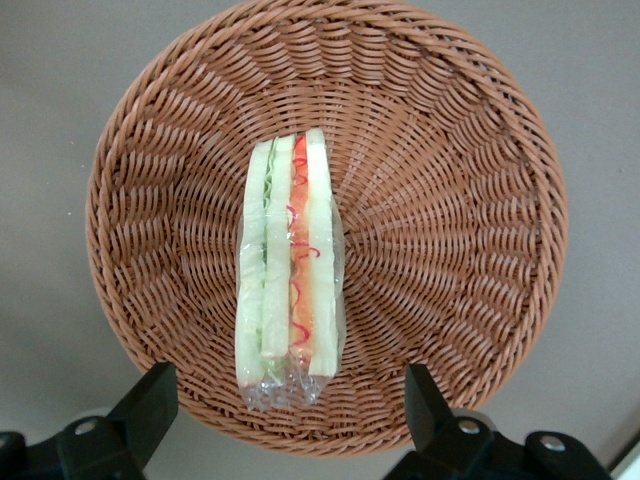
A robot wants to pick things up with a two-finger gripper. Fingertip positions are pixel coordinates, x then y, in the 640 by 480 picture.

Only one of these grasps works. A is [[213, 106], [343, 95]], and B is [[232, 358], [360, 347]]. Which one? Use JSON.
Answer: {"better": "B", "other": "misses"}

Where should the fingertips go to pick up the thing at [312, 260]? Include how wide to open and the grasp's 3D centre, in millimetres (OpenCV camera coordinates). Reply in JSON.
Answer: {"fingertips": [[210, 299], [367, 282]], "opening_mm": 82, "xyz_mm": [-18, 23, 197]}

